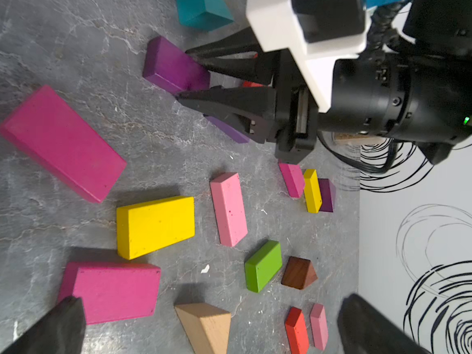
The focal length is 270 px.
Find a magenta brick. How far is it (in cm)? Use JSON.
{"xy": [42, 127], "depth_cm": 13.5}
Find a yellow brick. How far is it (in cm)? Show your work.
Pixel: (153, 224)
Edge pixels: (151, 201), (160, 248)
Size in the image = √((160 - 151)² + (248 - 201)²) = 48 px
Physical size ≈ 3.2 cm
Depth = focal length × physical size / size in the image = 270 × 3.2 / 48 = 18.0 cm
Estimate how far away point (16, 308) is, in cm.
13.6
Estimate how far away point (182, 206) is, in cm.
20.7
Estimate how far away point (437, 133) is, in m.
0.183
